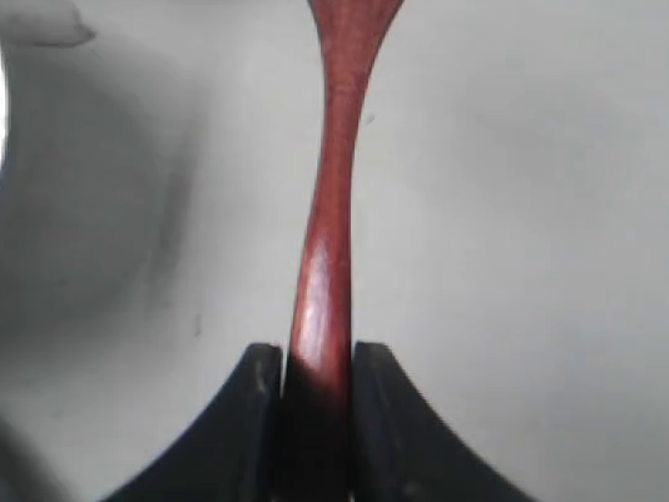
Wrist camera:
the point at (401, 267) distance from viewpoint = 26cm
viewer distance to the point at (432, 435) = 9cm
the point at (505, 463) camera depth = 26cm
